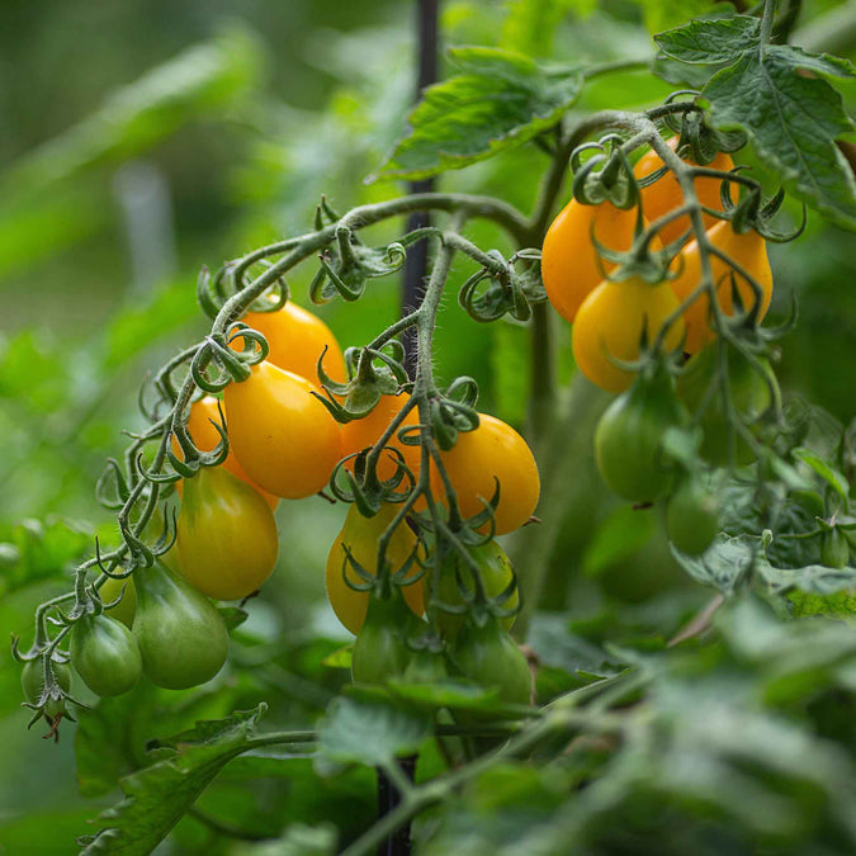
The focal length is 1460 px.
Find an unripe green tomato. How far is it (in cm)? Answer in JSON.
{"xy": [176, 630], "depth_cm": 39.4}
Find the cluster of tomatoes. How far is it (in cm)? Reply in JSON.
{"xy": [247, 538], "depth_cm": 40.7}
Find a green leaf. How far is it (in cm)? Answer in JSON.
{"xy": [482, 113], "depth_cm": 47.3}
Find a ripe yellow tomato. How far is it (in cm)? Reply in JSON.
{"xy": [282, 431], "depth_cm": 39.6}
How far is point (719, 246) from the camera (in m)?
0.376
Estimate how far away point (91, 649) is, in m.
0.386
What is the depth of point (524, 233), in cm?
48.6
